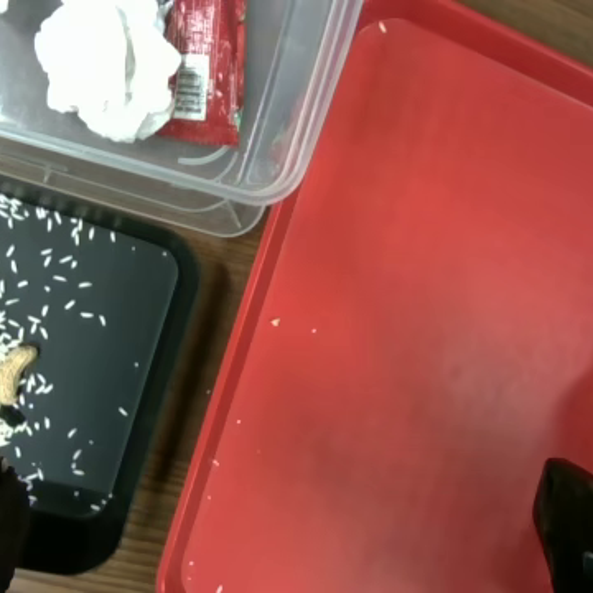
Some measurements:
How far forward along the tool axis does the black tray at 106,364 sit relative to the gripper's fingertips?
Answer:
18 cm
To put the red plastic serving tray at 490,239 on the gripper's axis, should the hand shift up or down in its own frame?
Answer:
down
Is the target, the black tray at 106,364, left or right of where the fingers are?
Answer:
left
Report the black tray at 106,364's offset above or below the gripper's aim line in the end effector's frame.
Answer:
9 cm down
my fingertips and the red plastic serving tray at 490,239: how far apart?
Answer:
29 cm
